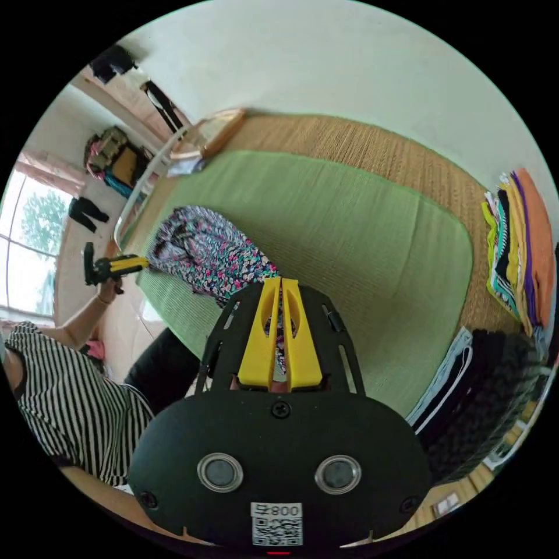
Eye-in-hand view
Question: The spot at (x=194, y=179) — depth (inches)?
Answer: 20.8 in

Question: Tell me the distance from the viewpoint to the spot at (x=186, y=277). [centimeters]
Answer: 42.2 cm

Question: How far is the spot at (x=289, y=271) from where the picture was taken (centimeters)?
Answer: 37.6 cm

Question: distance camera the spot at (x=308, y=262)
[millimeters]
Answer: 366 mm

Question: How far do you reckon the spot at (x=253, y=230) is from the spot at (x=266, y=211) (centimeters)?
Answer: 6.5 cm

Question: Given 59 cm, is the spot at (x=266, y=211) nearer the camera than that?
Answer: Yep

